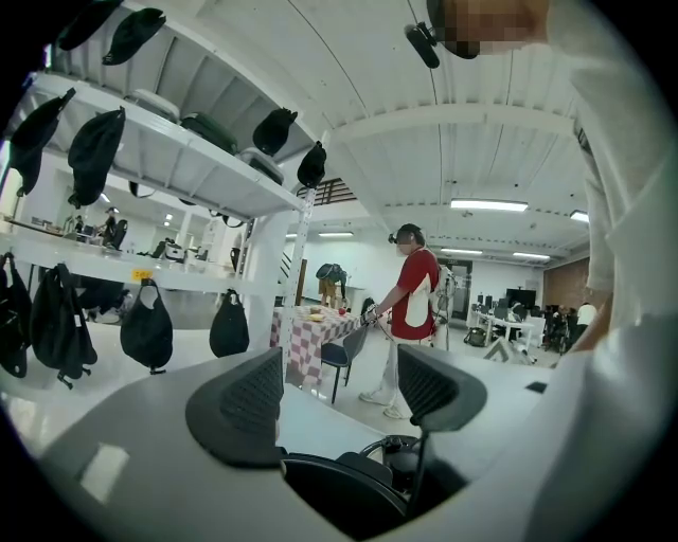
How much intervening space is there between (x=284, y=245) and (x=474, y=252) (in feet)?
16.969

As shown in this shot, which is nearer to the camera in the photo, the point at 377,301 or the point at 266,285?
the point at 266,285

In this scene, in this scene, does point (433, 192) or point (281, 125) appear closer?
point (281, 125)

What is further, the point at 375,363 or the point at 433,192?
the point at 433,192

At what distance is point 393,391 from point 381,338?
2.422 m

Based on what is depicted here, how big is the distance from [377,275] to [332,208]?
226.0cm

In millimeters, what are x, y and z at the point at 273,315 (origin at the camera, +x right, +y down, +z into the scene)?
(-571, 391, 1250)

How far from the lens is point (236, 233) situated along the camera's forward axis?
3529 millimetres

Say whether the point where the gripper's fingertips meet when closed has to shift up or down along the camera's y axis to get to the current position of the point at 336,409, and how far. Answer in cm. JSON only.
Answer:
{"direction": "down", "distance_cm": 118.5}

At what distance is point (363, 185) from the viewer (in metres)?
2.604

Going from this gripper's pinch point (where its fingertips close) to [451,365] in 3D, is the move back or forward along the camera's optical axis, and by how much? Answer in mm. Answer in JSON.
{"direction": "back", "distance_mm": 58}

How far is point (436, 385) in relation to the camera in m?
0.050

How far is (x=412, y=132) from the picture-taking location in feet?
4.794

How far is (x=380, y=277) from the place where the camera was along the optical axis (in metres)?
4.422

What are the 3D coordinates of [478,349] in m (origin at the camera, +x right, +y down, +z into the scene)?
(2.978, 1.772, 2.662)

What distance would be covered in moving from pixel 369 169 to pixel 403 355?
2.830m

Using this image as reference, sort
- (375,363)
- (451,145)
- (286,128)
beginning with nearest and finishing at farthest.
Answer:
(286,128), (451,145), (375,363)

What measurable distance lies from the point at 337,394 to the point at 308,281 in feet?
13.296

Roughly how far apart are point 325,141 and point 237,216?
0.774 metres

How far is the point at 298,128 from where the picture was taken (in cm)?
66.9

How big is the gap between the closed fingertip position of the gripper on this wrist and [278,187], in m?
0.712

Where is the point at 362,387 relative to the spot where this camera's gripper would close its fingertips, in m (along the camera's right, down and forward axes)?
(0.219, 1.263, 1.418)

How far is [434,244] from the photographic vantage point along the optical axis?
15.238 ft

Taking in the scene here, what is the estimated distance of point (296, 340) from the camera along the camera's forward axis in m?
1.111

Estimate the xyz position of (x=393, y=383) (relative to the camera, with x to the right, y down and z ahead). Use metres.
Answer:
(0.459, 1.029, 1.221)

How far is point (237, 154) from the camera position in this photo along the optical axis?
60.5 cm

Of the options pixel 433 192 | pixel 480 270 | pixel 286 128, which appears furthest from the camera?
pixel 480 270
